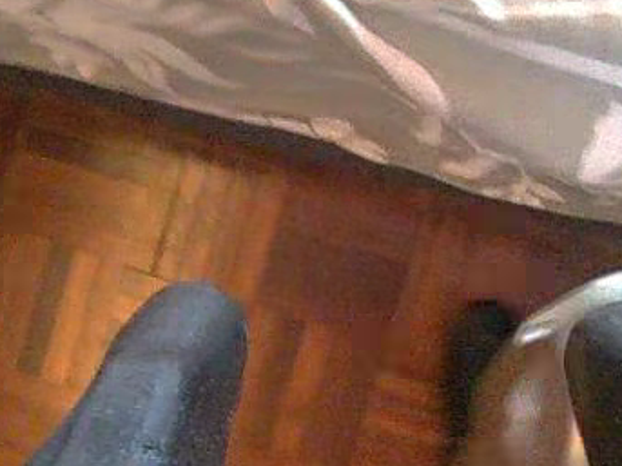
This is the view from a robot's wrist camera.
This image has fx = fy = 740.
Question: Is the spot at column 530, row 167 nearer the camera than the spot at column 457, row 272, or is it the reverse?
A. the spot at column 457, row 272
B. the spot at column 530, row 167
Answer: B

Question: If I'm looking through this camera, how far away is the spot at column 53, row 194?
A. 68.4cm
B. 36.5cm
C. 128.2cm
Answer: A

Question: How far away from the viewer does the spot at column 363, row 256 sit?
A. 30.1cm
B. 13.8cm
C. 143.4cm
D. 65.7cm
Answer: D

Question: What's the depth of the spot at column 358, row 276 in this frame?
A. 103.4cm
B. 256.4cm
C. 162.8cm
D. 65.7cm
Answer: D

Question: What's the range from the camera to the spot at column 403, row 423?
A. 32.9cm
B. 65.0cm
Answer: B

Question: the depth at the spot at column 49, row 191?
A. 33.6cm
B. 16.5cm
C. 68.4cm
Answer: C

